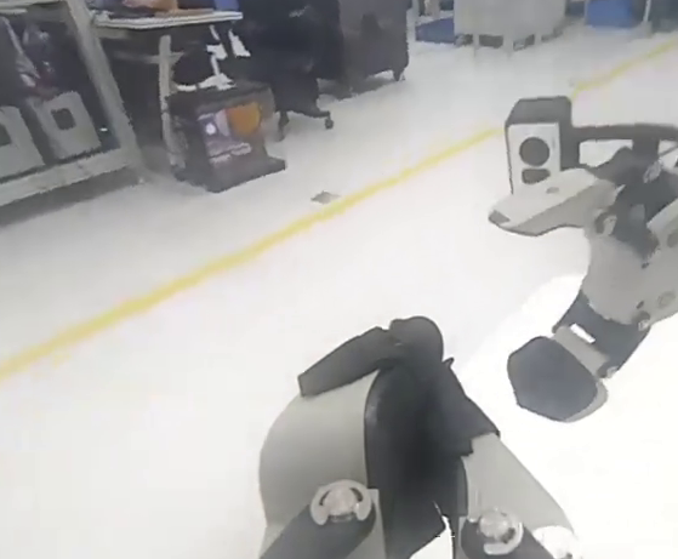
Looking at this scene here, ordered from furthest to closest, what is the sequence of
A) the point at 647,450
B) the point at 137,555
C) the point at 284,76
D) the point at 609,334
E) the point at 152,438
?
the point at 284,76
the point at 152,438
the point at 137,555
the point at 647,450
the point at 609,334

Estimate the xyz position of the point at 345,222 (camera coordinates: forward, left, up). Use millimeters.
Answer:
(2594, -56, 222)

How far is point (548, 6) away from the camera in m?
5.145

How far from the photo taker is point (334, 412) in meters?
0.114

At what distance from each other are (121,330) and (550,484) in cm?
184.6

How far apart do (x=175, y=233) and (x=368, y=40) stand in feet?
7.947

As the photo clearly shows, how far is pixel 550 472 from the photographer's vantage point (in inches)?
18.92

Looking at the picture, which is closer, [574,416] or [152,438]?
[574,416]

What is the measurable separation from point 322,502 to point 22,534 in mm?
1586

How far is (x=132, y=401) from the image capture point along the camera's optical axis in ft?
5.629

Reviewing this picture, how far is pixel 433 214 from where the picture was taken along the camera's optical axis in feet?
8.455

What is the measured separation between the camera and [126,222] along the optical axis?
112.10 inches

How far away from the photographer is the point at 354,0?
13.744 ft

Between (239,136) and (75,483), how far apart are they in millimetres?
2088

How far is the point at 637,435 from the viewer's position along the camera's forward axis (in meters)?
0.499

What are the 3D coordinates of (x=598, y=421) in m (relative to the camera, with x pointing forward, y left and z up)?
(0.527, -0.281, -0.154)

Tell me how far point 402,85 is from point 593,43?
200.7cm

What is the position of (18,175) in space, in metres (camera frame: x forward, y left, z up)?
(2.960, 1.432, 0.413)

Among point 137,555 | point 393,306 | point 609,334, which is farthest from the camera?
point 393,306

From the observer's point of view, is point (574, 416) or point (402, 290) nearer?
point (574, 416)

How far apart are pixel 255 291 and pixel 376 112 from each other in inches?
87.96

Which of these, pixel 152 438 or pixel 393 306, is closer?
pixel 152 438

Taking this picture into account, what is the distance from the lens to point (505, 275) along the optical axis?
2054 mm
